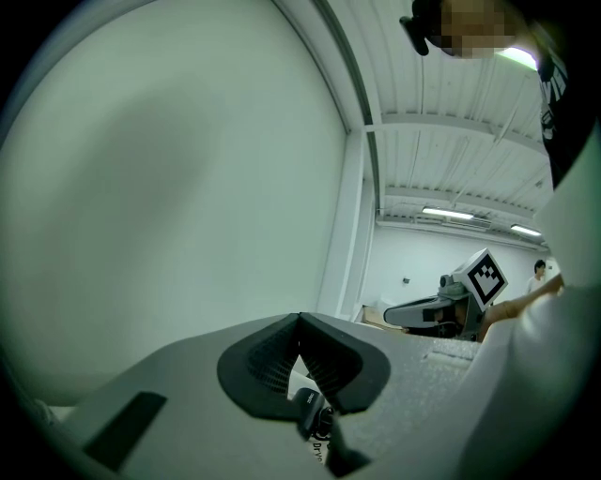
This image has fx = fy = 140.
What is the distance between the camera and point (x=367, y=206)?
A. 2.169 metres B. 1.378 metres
A.
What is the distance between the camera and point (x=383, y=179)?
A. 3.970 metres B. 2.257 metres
B.
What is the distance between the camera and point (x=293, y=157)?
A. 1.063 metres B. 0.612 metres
B.
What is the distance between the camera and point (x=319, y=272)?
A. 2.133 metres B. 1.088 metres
B.
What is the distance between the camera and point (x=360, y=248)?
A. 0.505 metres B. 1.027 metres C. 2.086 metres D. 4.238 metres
C.
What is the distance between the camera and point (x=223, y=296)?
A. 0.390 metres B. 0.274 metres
A.
